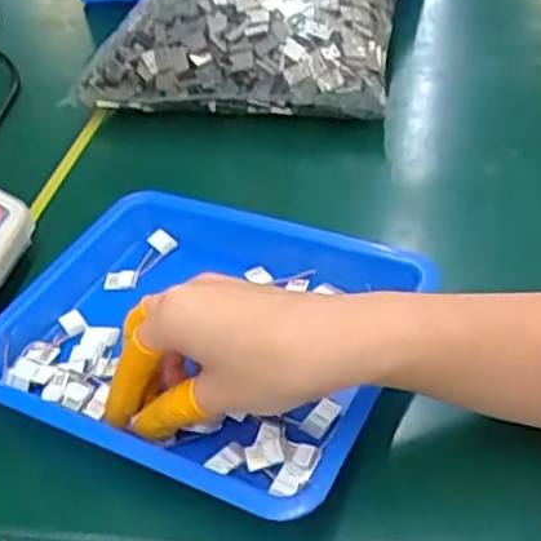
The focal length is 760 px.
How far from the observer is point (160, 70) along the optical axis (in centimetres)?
56.8

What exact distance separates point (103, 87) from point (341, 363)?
0.359 meters

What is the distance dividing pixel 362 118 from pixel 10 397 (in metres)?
0.307

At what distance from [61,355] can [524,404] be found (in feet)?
0.799

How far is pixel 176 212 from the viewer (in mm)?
478

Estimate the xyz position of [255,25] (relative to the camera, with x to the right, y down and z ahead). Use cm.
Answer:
(-1.1, -17.5, 54.4)

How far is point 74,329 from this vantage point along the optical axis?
0.434 metres

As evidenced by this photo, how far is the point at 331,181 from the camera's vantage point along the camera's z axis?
574 millimetres

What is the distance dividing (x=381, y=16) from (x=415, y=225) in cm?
17.9

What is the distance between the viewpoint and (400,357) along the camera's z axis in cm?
30.6

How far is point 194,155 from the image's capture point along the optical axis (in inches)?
23.94

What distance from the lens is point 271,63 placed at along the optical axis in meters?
0.541

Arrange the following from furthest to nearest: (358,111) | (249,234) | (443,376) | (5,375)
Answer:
(358,111) → (249,234) → (5,375) → (443,376)

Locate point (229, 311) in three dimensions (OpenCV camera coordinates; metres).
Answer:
(-0.017, 0.017, 0.320)

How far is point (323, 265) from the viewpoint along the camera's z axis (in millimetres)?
438

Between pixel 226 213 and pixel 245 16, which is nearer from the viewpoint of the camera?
pixel 226 213

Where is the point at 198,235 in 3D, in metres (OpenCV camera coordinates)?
(-0.044, -0.021, 0.471)

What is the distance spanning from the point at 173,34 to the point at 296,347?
0.332m

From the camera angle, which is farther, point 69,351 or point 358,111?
point 358,111

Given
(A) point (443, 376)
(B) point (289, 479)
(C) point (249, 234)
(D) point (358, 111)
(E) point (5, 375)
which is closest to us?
(A) point (443, 376)

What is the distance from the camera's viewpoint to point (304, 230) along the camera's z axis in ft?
1.443

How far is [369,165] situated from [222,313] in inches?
10.62

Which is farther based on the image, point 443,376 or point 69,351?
point 69,351
